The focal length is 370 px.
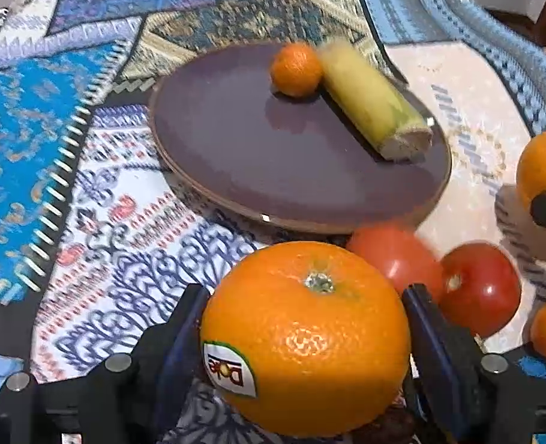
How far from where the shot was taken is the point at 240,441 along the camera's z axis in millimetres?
121

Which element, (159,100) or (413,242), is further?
(159,100)

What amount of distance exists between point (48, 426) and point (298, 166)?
0.601ft

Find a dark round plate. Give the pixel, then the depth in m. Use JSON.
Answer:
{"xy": [248, 161], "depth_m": 0.210}

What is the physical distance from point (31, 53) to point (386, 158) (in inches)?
14.38

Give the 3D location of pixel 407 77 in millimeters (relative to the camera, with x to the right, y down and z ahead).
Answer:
(113, -121, 281)

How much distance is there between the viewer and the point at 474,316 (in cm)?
14.0

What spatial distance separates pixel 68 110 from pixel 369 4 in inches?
12.86

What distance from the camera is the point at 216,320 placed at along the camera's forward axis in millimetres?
97

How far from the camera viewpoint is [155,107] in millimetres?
205

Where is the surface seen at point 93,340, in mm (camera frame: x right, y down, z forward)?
(-79, 52, 141)

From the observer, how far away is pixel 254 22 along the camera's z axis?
0.31 meters

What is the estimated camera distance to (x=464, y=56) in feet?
0.95

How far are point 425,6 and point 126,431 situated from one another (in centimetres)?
47.9

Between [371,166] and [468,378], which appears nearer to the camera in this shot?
[468,378]

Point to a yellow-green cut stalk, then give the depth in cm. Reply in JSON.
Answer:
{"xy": [377, 107], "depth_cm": 21.2}

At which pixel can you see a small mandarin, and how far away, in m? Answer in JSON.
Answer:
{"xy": [297, 70], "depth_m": 0.235}

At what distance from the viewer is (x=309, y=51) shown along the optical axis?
238 mm

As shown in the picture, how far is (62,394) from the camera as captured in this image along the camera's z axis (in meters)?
0.07

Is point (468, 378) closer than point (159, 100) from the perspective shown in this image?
Yes
